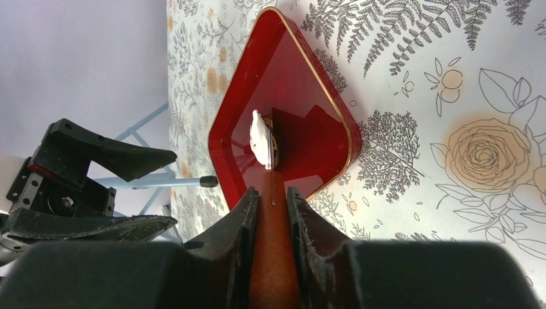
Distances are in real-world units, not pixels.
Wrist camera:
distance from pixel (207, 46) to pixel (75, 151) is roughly 23 centimetres
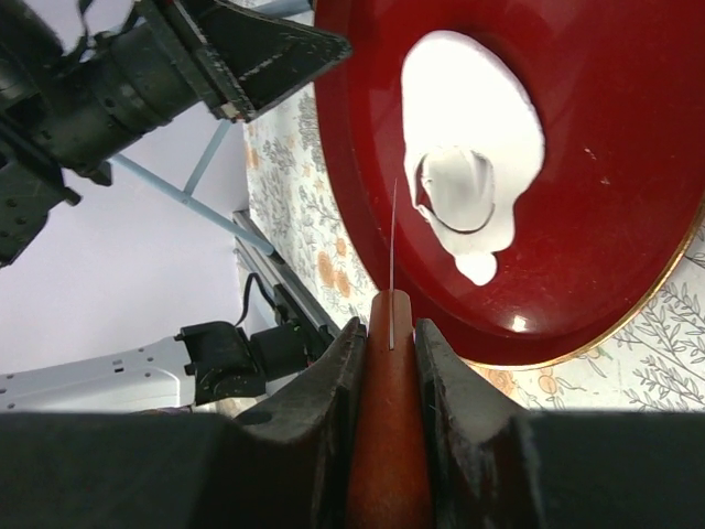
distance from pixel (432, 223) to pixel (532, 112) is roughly 11 centimetres
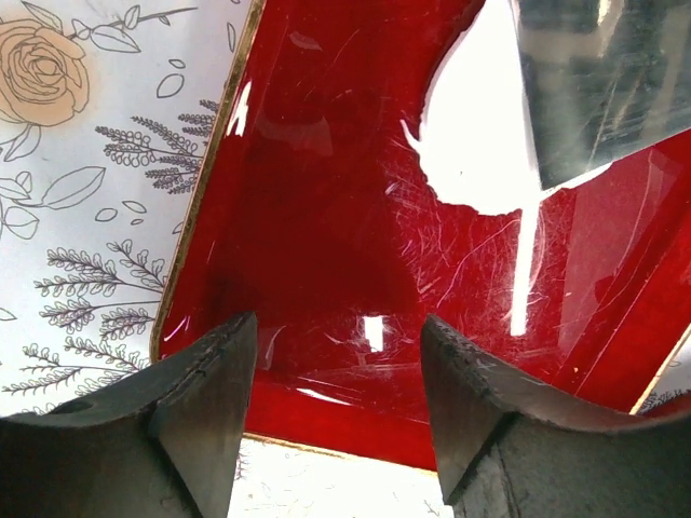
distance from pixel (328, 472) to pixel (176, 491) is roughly 12 centimetres
